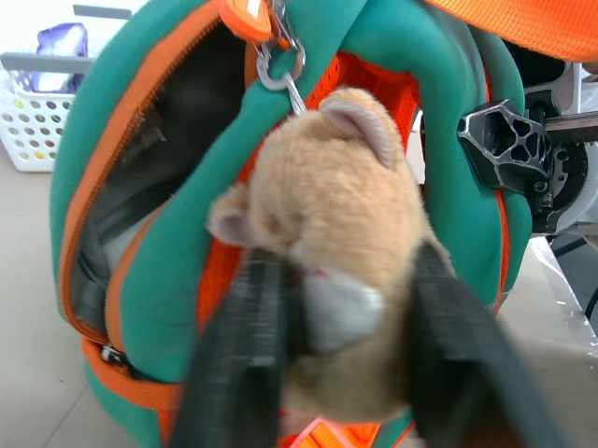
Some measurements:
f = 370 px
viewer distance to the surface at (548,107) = 143 mm.
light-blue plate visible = False.
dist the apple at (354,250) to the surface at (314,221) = No apple in view.
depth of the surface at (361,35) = 97 mm.
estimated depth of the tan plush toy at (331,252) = 68 mm.
